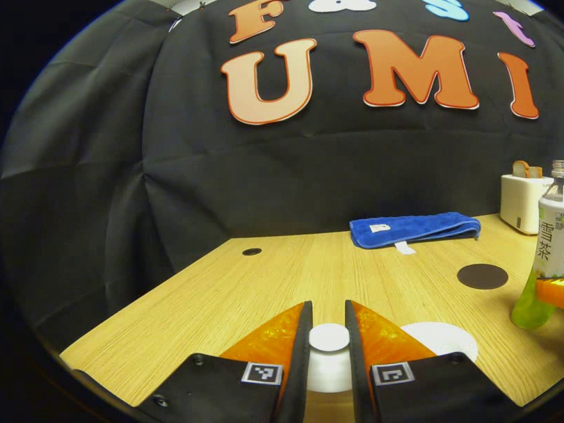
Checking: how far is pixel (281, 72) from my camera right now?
55.1 centimetres.
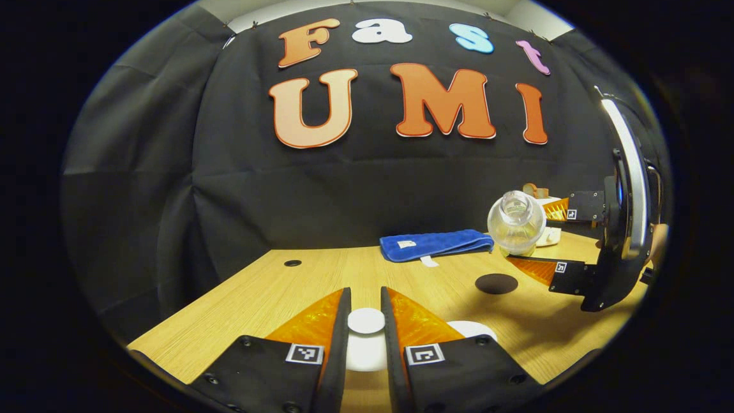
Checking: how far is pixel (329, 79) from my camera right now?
56.6 centimetres.
